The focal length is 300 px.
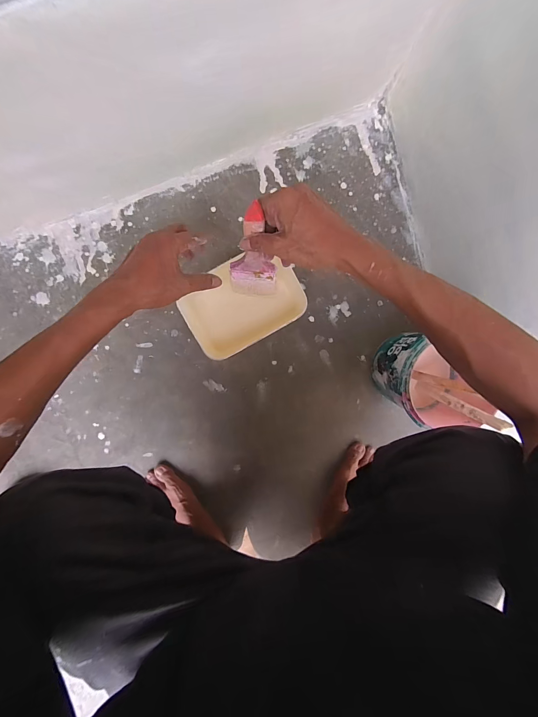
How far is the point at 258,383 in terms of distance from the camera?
0.58 m

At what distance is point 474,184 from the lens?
1.416ft

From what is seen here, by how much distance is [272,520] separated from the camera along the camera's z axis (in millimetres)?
612

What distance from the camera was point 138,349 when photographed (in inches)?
22.05

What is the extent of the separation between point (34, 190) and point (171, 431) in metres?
0.44

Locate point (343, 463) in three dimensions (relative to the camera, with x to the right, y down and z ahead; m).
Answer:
(0.149, 0.210, 0.607)

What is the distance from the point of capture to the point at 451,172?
1.511 feet

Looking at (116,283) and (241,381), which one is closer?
(116,283)

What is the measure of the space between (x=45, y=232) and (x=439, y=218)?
0.67 metres

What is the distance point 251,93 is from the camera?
45.9 centimetres

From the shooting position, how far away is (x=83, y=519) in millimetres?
277

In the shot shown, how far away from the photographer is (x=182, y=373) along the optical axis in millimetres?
571

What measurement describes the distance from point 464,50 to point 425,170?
0.14 m

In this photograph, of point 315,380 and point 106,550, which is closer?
point 106,550

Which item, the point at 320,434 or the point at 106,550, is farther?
the point at 320,434

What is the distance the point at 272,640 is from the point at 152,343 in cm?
46.1

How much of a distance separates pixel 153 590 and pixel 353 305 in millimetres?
517

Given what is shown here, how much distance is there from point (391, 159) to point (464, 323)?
17.60 inches

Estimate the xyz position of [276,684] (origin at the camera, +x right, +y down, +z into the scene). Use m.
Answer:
(0.008, 0.324, 0.302)

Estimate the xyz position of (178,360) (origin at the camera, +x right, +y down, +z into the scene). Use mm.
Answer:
(-171, 3, 568)

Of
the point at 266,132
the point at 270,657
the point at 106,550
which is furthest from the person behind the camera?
the point at 266,132

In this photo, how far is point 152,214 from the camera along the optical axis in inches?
21.23

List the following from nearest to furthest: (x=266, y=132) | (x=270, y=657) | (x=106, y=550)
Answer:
(x=106, y=550)
(x=270, y=657)
(x=266, y=132)
